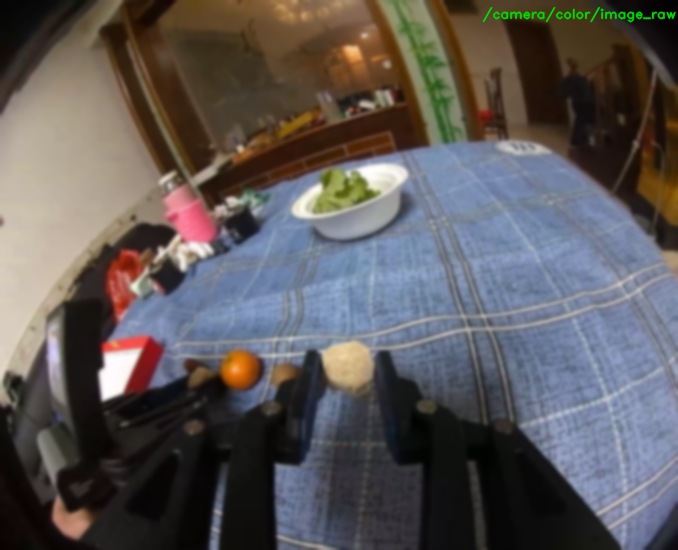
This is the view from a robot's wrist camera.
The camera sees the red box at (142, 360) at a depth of 24.3cm.
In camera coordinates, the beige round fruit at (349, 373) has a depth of 11.3cm.
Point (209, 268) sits 39.1cm from the camera.
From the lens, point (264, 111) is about 108.1cm away.
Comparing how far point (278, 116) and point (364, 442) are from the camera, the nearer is point (364, 442).
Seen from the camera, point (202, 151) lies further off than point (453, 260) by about 101.7cm.
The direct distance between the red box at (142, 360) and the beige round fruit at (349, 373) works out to 28.9cm.
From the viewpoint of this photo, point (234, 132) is 118.8cm away.
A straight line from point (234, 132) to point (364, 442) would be 158.6cm long.
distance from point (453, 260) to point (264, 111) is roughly 135.9cm
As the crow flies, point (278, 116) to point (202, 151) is 54.7cm.
